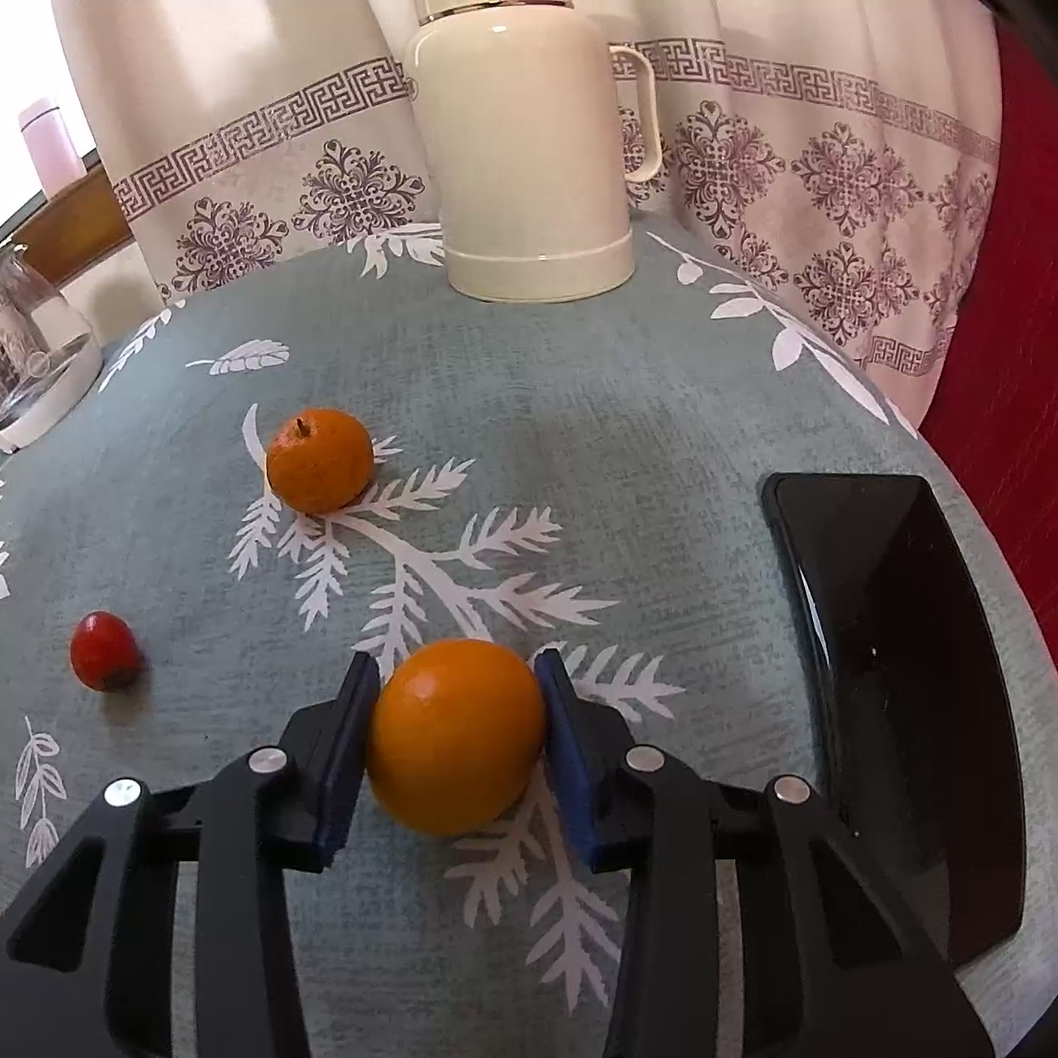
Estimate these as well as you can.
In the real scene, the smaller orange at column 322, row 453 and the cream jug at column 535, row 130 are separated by 20.0 centimeters, point to point.
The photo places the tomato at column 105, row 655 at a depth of 13.8 centimeters.
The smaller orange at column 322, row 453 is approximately 3.9 centimeters in width.
